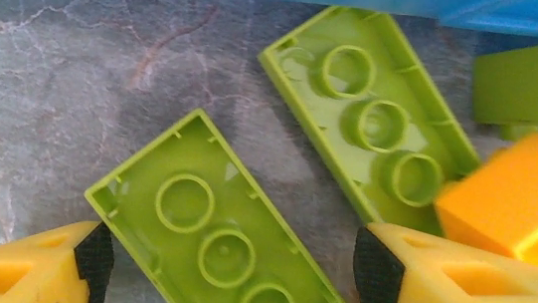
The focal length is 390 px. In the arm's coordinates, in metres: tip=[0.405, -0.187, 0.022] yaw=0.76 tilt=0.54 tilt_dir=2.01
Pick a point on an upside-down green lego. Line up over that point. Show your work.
Upside-down green lego: pixel (225, 239)
Where the gripper would land: (232, 239)
Gap right in the picture ≈ -0.002 m
Gap up in the picture ≈ -0.001 m
Picture right, in the arm's axes = (cos(yaw), sin(yaw)) = (cos(0.76), sin(0.76)) = (0.725, 0.689)
Picture up, in the arm's axes = (-sin(yaw), cos(yaw)) = (-0.689, 0.725)
Move = gap right × picture right + gap up × picture up = -0.002 × (0.725, 0.689) + (-0.001) × (-0.689, 0.725) = (-0.001, -0.002) m
Goal = tip + move = (0.405, -0.187) + (-0.001, -0.002) = (0.404, -0.189) m
Length of the move = √((-0.001)² + (-0.002)²) = 0.002 m
Already lined up (within 0.02 m)? 0.002 < 0.02, so yes
